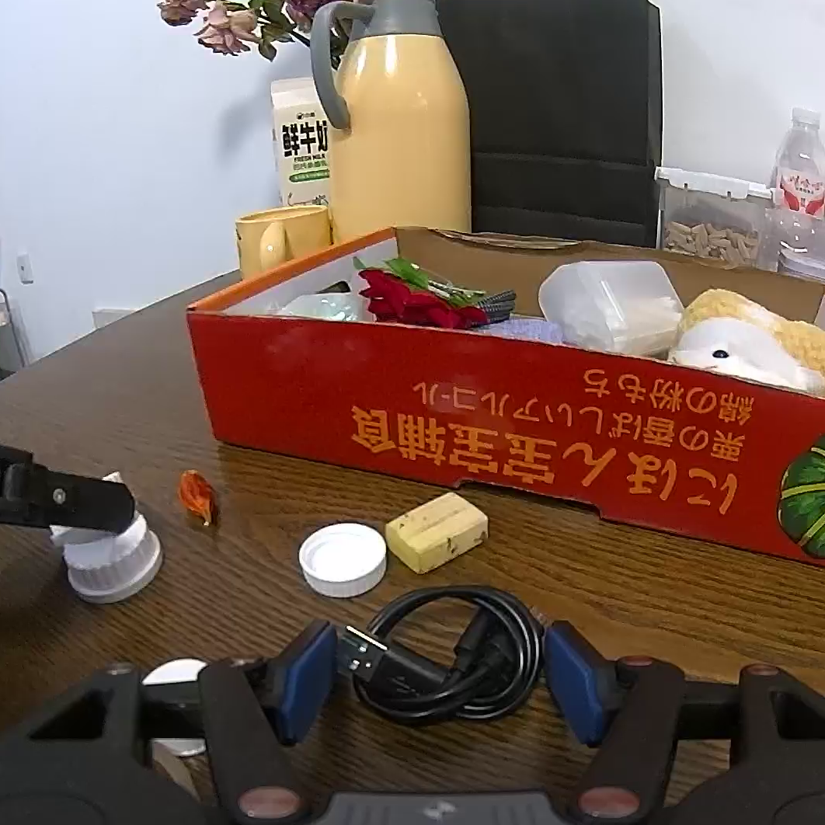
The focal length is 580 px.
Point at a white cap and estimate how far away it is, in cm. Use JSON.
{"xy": [343, 558], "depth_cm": 19.6}
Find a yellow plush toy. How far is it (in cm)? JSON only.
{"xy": [727, 333], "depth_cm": 21.5}
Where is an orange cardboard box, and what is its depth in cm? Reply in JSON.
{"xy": [663, 445], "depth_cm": 19.2}
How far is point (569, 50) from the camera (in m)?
0.441
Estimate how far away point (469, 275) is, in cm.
40.9
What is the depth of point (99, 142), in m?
0.892
